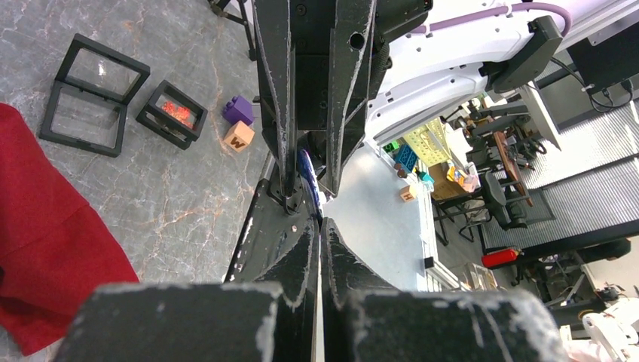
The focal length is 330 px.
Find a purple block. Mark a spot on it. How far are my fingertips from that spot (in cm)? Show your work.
Where the fingertips would meet: at (320, 222), depth ≈ 14.9 cm
Purple block: at (238, 109), depth ≈ 49.8 cm
Forward = object depth - fingertip depth = 49.8 - 14.9 = 34.9 cm
Right of the fingertips ≈ -13.0 cm
Down from the fingertips ≈ -12.9 cm
Straight-line distance = √(forward² + right² + down²) = √(34.9² + (-13.0)² + (-12.9)²) = 39.4 cm
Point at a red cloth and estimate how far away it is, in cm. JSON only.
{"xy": [62, 256], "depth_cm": 24.1}
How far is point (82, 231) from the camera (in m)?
0.267
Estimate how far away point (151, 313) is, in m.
0.032
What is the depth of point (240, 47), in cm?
61.5
